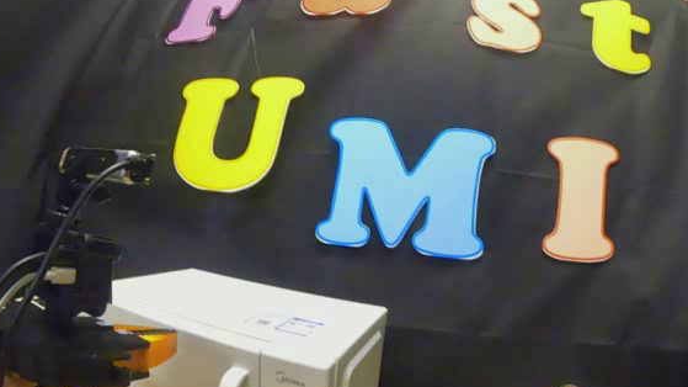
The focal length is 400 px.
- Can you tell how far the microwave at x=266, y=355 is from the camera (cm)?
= 37.2
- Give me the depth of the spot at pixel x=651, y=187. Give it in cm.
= 65.2
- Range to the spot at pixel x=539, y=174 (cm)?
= 74.0
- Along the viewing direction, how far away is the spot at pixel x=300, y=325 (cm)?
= 47.0
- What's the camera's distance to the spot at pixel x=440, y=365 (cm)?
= 73.9
